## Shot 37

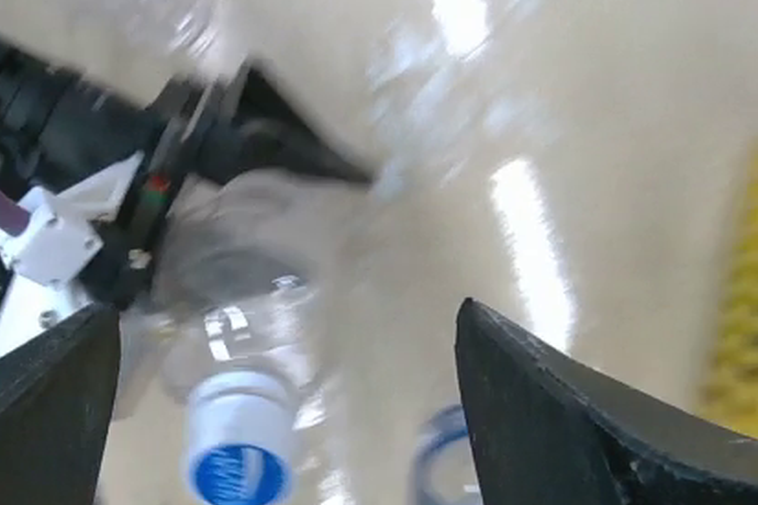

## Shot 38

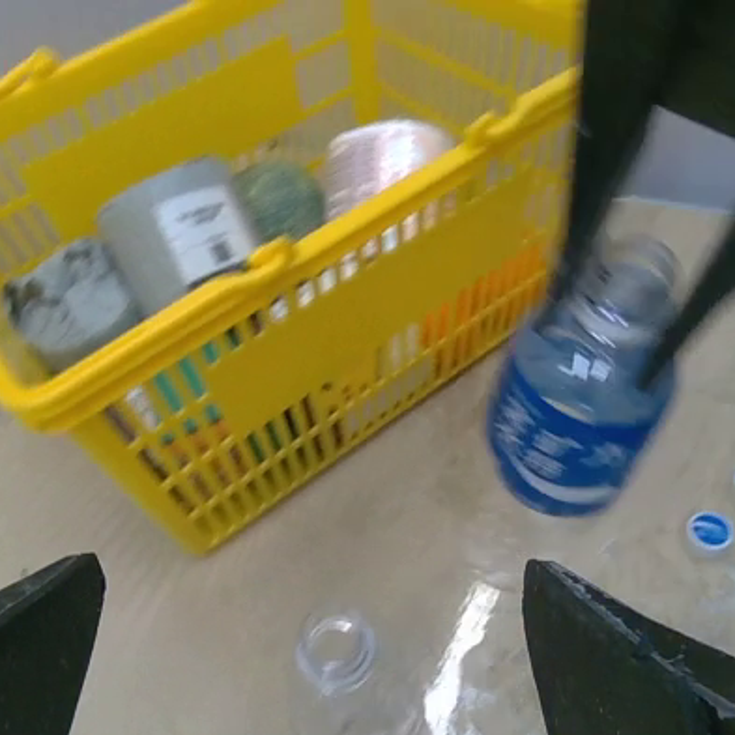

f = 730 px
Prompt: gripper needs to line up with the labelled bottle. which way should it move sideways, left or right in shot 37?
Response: left

